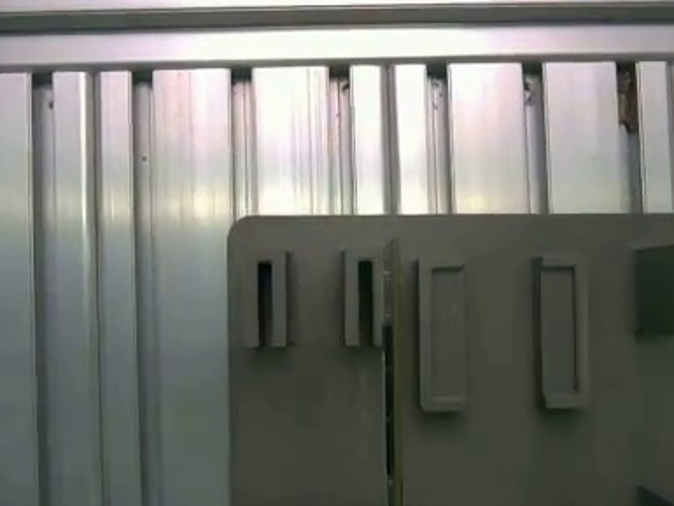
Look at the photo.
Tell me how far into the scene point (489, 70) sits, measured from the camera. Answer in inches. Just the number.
11.2
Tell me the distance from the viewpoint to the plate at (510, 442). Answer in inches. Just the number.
10.5
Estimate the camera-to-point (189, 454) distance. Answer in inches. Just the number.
10.7
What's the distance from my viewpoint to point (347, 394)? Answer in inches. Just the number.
10.5
